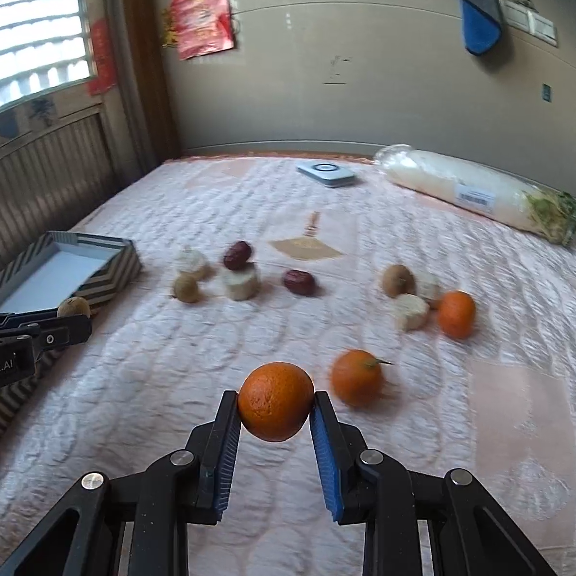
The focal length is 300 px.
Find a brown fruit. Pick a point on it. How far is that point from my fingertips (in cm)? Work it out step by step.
Where the fingertips would meet: at (271, 407), depth ≈ 12.9 cm
Brown fruit: at (236, 257), depth ≈ 23.4 cm
Forward = object depth - fingertip depth = 23.4 - 12.9 = 10.5 cm
Right of the fingertips ≈ -2.7 cm
Down from the fingertips ≈ -9.0 cm
Total distance = √(forward² + right² + down²) = √(10.5² + (-2.7)² + (-9.0)²) = 14.1 cm
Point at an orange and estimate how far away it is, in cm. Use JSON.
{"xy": [276, 395], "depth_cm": 10.2}
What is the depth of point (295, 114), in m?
0.618
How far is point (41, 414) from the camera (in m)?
0.178
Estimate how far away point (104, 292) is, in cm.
25.0
